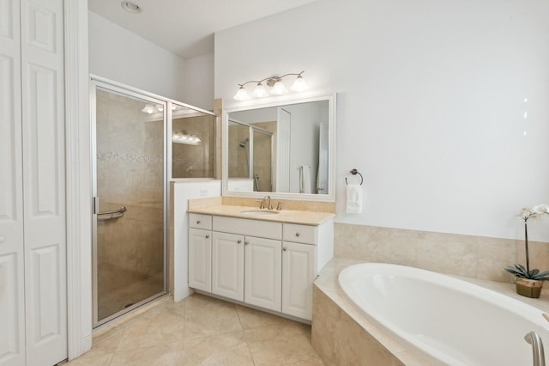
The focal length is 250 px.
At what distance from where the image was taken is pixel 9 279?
142 cm

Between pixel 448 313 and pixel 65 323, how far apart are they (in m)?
2.53

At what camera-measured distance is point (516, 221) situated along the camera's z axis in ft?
5.80

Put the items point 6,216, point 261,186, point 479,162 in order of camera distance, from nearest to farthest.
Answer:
point 6,216 → point 479,162 → point 261,186

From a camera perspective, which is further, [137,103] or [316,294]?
[137,103]

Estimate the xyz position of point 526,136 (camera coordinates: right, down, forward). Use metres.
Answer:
(1.75, -0.33, 1.73)

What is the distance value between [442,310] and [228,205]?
2.11 meters

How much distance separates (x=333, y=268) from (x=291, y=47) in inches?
84.1

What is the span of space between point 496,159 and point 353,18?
5.36 ft

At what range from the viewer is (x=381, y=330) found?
49.6 inches

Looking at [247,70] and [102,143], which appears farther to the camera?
[247,70]

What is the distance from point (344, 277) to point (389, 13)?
2179mm

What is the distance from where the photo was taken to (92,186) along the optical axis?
1.88m

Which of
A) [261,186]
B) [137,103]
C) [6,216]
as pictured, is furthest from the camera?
[261,186]

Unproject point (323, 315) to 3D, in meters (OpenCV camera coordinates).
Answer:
(0.33, 0.89, 1.68)

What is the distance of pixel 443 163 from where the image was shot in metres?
1.95

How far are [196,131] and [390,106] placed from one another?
77.0 inches

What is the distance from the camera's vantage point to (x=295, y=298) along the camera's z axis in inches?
77.9

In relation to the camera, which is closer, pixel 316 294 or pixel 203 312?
pixel 316 294

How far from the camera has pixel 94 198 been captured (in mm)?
1894

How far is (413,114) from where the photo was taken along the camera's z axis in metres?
2.03

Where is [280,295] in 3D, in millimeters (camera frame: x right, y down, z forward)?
(46, 918, 2043)

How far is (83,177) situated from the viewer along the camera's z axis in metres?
1.71
